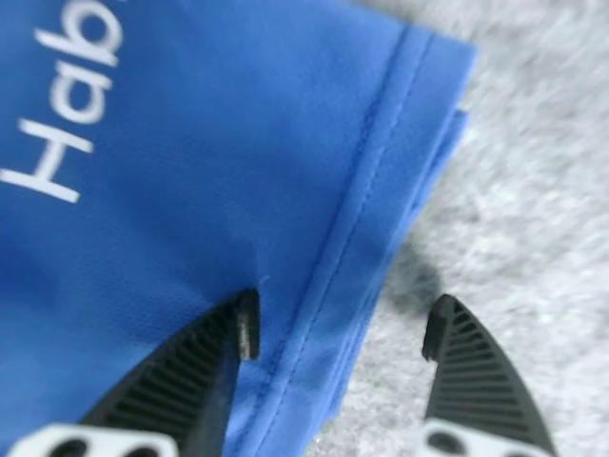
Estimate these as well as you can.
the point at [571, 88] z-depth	4.6 inches
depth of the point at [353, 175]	4.7 inches
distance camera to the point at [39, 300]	4.8 inches
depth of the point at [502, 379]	3.5 inches
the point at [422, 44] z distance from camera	4.4 inches
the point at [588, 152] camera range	4.6 inches
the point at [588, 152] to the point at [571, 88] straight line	0.7 inches
